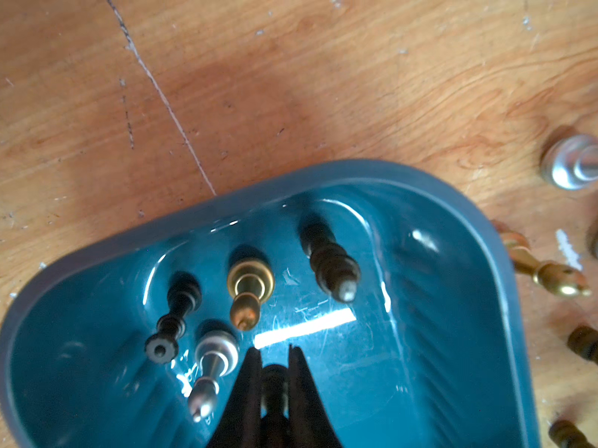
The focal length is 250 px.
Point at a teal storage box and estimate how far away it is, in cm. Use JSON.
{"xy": [412, 176], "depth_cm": 6.5}
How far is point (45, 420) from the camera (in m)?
0.086
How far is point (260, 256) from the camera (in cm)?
13.6
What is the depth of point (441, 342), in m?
0.115
